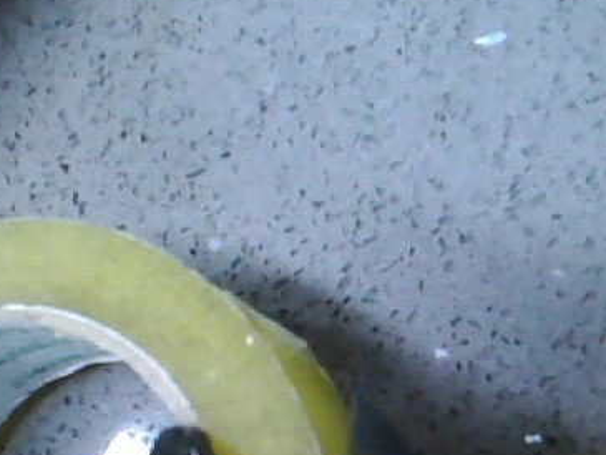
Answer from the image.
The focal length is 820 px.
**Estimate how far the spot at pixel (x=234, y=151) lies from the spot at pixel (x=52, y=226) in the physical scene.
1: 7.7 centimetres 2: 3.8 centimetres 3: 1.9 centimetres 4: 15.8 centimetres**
1

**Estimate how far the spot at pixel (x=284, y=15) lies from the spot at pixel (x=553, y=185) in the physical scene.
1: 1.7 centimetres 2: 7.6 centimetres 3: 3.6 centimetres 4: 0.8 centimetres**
2

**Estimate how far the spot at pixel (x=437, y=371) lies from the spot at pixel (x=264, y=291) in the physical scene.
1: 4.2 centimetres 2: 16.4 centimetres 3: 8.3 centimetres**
1

